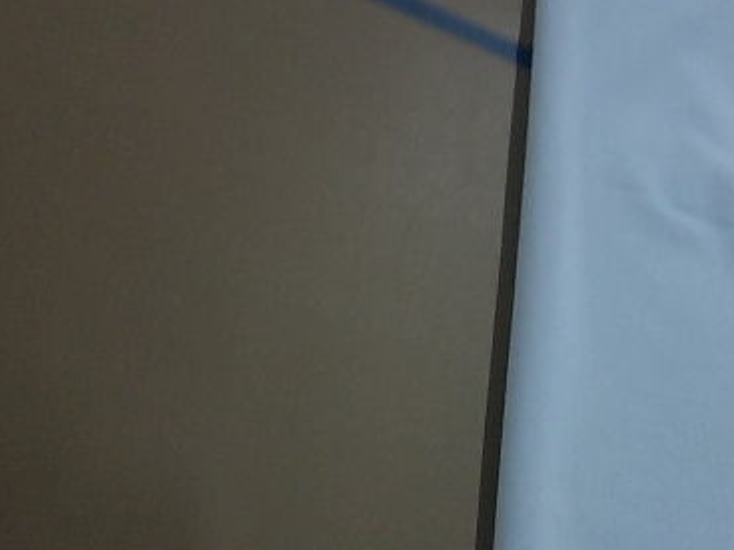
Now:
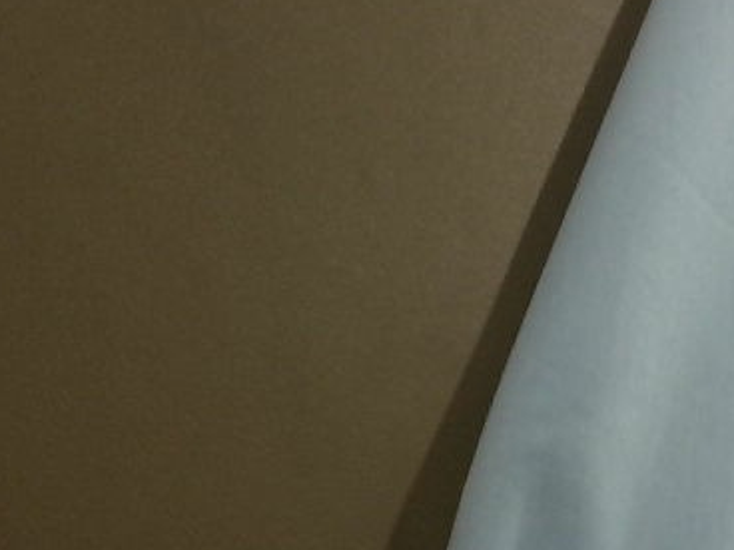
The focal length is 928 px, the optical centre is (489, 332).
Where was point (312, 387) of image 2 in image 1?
out of view
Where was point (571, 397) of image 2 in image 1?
out of view
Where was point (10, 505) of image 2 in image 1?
out of view
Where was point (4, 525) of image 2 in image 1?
out of view
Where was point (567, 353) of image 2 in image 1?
out of view
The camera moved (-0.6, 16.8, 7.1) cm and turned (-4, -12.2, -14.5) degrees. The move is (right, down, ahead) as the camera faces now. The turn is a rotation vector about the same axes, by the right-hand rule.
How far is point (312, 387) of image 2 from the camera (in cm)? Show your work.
Same point in image 1: out of view, so can't triangulate
Depth by eye ≈ 16.2 cm
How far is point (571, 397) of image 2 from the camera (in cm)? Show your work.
Same point in image 1: out of view, so can't triangulate
Depth by eye ≈ 17.9 cm
